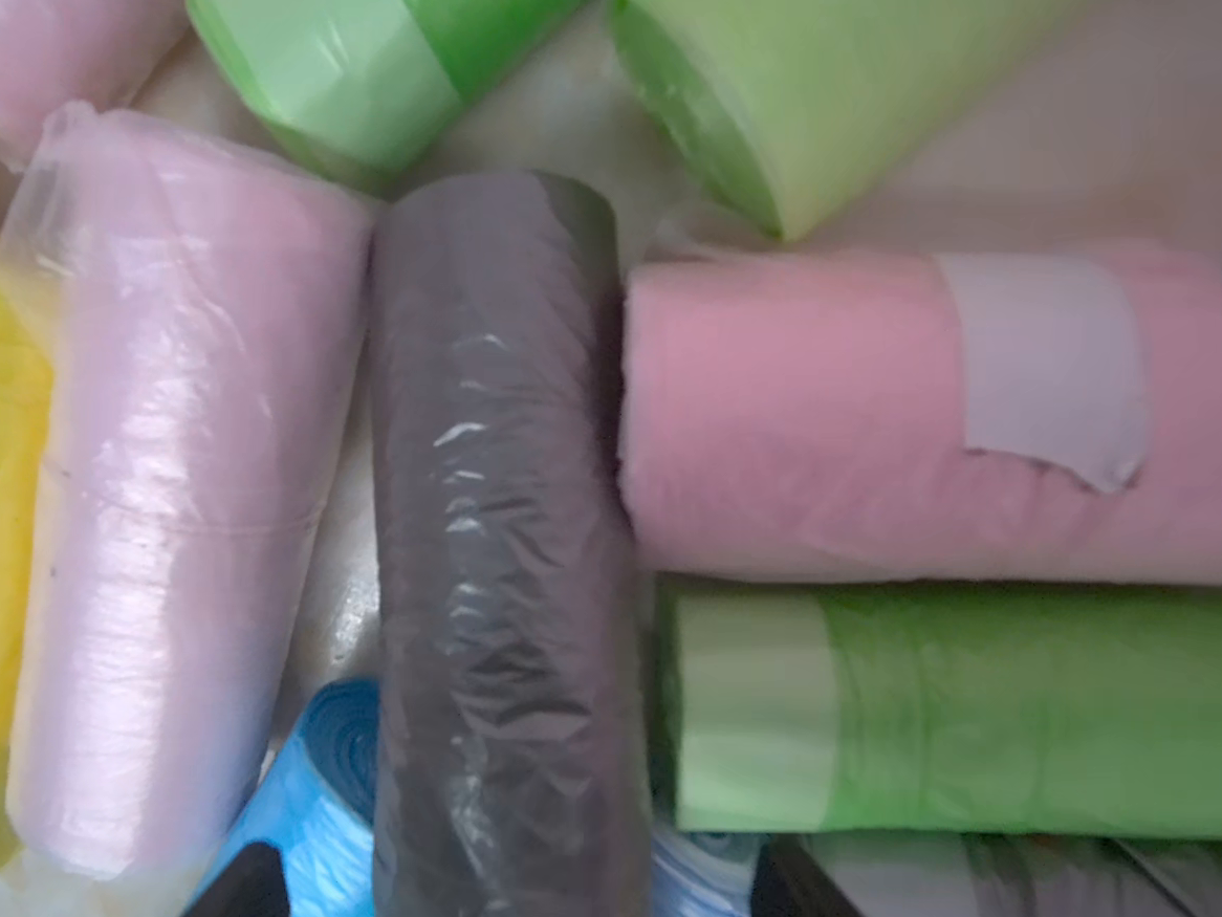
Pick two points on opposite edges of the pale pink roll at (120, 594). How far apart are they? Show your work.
Real span ≈ 13.0 cm
Edge pixels: (67, 866), (211, 137)
Span in the image = √((211 - 67)² + (866 - 137)²) = 743 px
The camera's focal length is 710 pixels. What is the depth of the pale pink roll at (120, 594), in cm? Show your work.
Distance from the camera = focal length · real span / span in the image = 710 · 13.0 / 743 = 12.4 cm
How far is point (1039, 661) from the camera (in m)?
0.12
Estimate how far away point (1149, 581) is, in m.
0.11
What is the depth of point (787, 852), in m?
0.09
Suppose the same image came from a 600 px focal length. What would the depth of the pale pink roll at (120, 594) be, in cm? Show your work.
Distance from the camera = focal length · real span / span in the image = 600 · 13.0 / 743 = 10.5 cm
